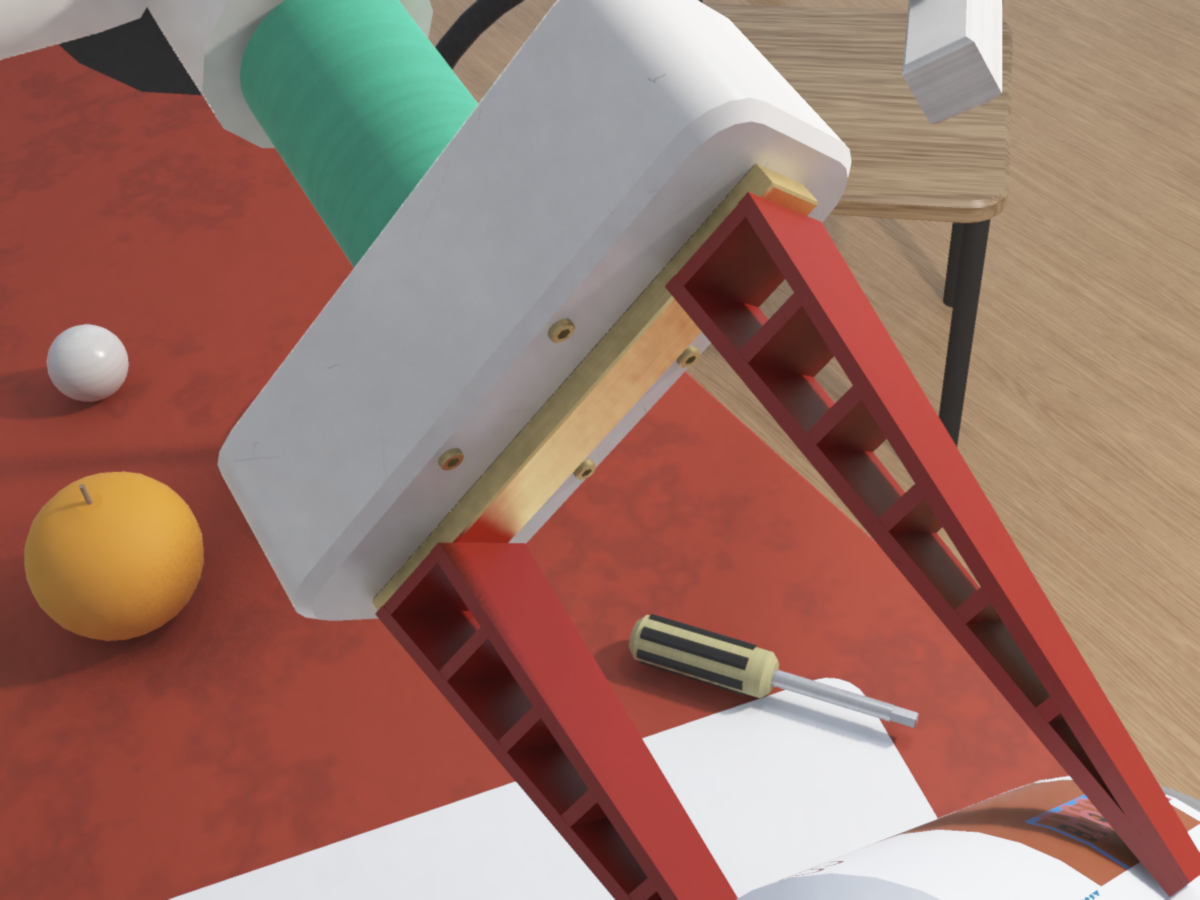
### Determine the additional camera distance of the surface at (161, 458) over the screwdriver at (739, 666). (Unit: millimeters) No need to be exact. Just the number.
139

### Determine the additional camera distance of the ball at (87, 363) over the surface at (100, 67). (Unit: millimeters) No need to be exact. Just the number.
362

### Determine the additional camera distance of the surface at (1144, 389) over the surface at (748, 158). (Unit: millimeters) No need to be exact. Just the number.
1705

